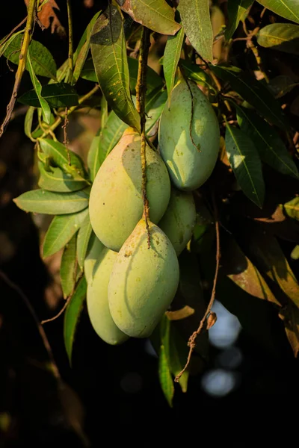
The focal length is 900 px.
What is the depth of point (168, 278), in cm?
80.5
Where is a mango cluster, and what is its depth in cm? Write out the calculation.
Pixel: (170, 224)
Endpoints: (107, 340), (190, 83)
Apparent size = √((190 - 107)² + (340 - 83)²) = 270 px
True size ≈ 25.0 cm
Distance from the camera = focal length · true size / apparent size = 900 · 25.0 / 270 = 83.3 cm
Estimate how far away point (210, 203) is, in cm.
98.3
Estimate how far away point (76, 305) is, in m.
1.048
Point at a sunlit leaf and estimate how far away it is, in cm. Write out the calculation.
Pixel: (73, 316)
Endpoints: (69, 363), (83, 276)
Apparent size = √((83 - 69)² + (363 - 276)²) = 88 px
True size ≈ 10.3 cm
Distance from the camera = focal length · true size / apparent size = 900 · 10.3 / 88 = 105.3 cm
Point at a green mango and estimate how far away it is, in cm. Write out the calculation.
Pixel: (126, 191)
Endpoints: (107, 246), (140, 137)
Apparent size = √((140 - 107)² + (246 - 137)²) = 114 px
True size ≈ 10.4 cm
Distance from the camera = focal length · true size / apparent size = 900 · 10.4 / 114 = 82.1 cm
